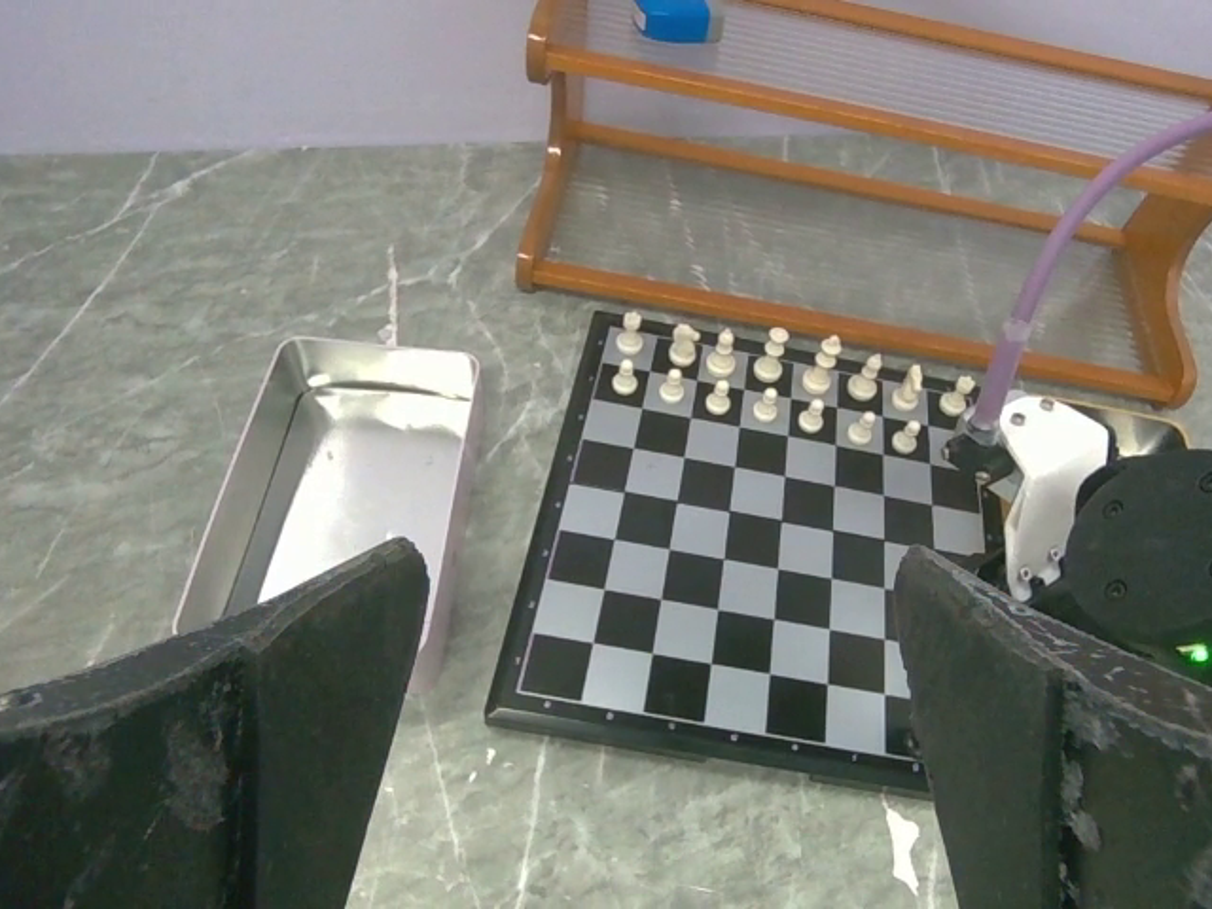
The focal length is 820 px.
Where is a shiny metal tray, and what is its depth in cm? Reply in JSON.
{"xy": [355, 449], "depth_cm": 49.5}
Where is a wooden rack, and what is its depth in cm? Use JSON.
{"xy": [856, 67], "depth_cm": 53.8}
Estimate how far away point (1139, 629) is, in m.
0.21
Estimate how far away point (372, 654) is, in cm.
12.4
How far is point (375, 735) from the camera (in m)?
0.13
